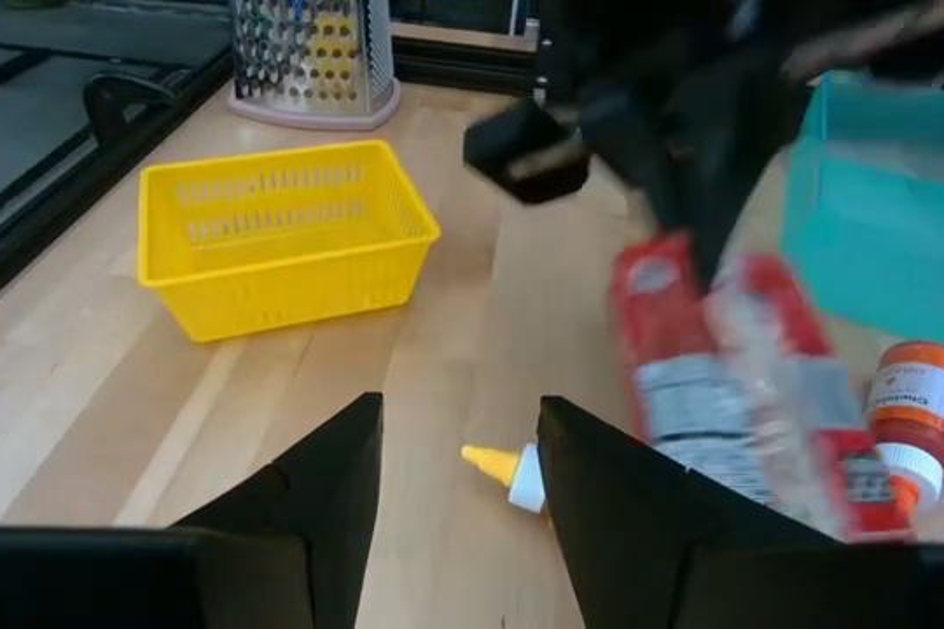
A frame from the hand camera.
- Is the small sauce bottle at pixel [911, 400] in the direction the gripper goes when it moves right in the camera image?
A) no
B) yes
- B
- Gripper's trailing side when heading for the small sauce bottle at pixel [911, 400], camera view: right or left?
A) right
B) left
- B
